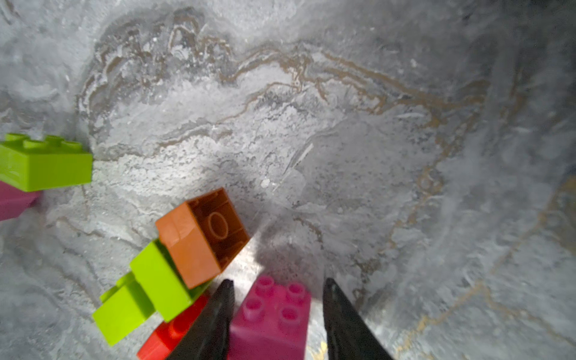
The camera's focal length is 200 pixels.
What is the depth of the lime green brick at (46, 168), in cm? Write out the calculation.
True size ~ 2.9 cm
Edges: (46, 136), (46, 189)
Size in the image = 189 - 136 = 53 px
Distance = focal length * true size / size in the image = 200 * 2.9 / 53 = 10.9 cm
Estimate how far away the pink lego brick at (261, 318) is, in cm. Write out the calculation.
True size ~ 3.1 cm
Edges: (235, 316), (307, 324)
Size in the image = sqrt((307 - 235)**2 + (324 - 316)**2) = 72 px
Distance = focal length * true size / size in the image = 200 * 3.1 / 72 = 8.6 cm
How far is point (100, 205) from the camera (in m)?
0.136
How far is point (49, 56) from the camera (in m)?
0.133
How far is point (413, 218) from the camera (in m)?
0.089
